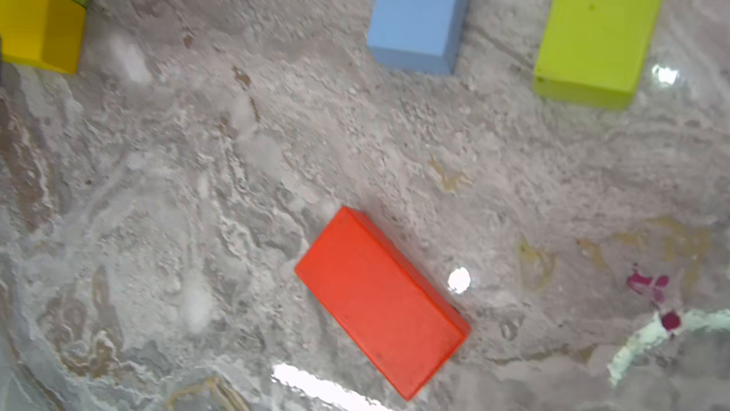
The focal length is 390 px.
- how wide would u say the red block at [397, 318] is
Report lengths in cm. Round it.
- I'd estimate 3 cm.
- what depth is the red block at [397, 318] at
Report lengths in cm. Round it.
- About 13 cm.
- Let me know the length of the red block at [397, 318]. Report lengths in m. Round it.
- Roughly 0.06 m at its longest.
